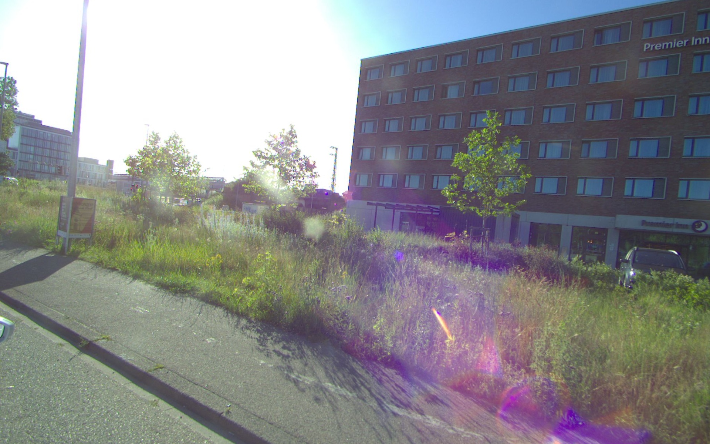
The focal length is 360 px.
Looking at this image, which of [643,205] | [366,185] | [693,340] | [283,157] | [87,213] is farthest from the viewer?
[366,185]

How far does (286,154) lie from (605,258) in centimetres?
2722

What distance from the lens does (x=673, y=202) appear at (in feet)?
89.2

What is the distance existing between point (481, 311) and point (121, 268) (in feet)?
21.8

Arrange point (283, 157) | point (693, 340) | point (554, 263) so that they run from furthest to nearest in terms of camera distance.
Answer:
point (283, 157), point (554, 263), point (693, 340)

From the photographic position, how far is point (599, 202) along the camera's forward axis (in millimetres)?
29737

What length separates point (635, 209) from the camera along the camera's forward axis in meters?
28.4

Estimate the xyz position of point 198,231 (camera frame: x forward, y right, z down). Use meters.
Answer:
(12.03, -5.22, 0.00)

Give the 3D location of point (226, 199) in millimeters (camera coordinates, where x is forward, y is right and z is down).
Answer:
(78761, -28004, -6806)

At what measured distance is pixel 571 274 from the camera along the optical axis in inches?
423

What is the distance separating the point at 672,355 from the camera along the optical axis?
4781 millimetres

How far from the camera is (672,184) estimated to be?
27259 mm

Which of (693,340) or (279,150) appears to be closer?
(693,340)

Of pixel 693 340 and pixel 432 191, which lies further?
pixel 432 191

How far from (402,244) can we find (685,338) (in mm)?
10018

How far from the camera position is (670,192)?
89.5 ft

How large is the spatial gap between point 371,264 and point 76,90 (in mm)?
7929

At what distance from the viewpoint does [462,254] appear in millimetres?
12492

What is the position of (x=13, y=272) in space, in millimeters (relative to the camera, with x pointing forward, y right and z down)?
(6127, -5770, 653)

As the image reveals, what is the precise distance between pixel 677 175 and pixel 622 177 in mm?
3289

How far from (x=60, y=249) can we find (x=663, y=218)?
33064mm

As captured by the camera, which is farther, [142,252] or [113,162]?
[113,162]

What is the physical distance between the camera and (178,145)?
79.3ft
